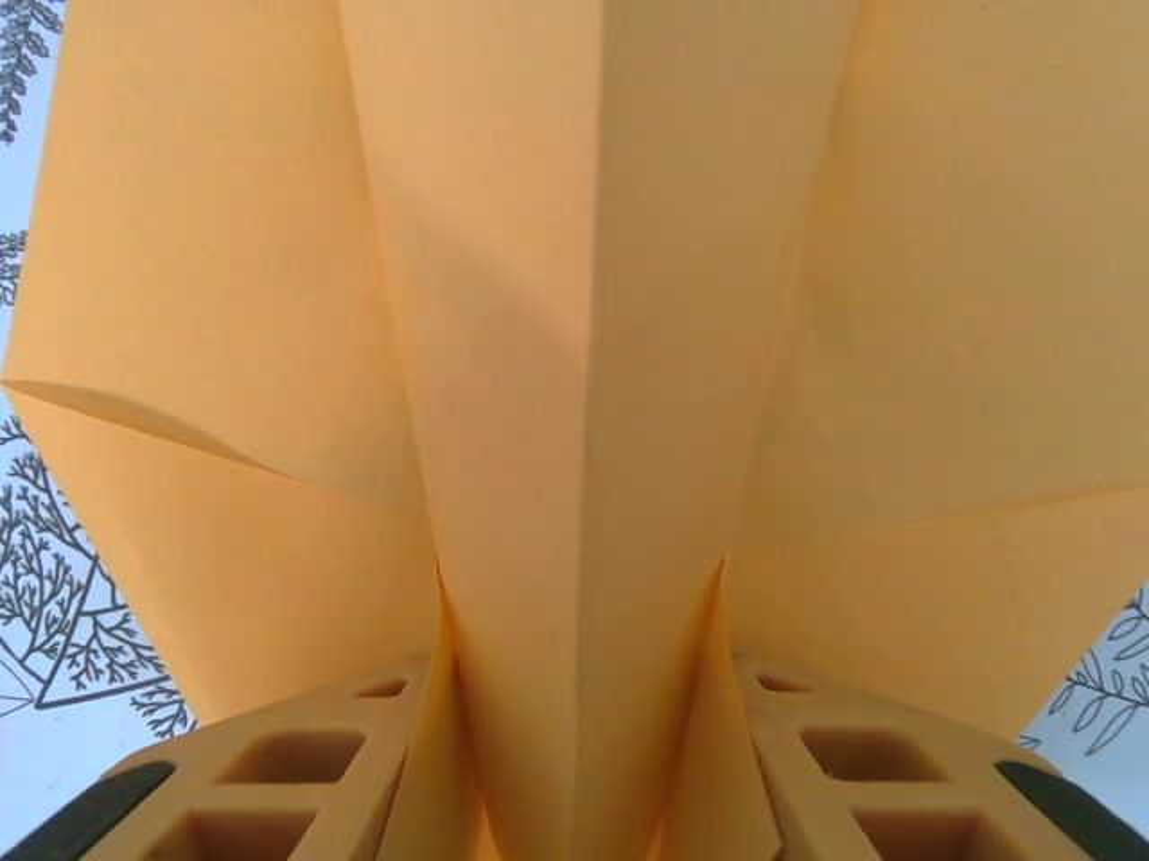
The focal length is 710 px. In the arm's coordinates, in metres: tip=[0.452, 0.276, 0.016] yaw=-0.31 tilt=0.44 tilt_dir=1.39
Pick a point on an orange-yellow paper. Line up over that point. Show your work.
Orange-yellow paper: at (593, 323)
Going straight down, the gripper lands at: (580, 686)
Offset right in the picture: about 0.002 m
Offset up in the picture: about 0.045 m
Picture right, in the arm's axes = (cos(yaw), sin(yaw)) = (cos(-0.31), sin(-0.31)) = (0.952, -0.305)
Picture up, in the arm's axes = (-sin(yaw), cos(yaw)) = (0.305, 0.952)
Move = offset right * picture right + offset up * picture up = 0.002 * (0.952, -0.305) + 0.045 * (0.305, 0.952) = (0.016, 0.042) m
Target = tip + move = (0.452, 0.276) + (0.016, 0.042) = (0.468, 0.318) m
Distance to move = sqrt(0.016^2 + 0.042^2) = 0.045 m
Already lined up (within 0.02 m)? 0.045 >= 0.02, so no
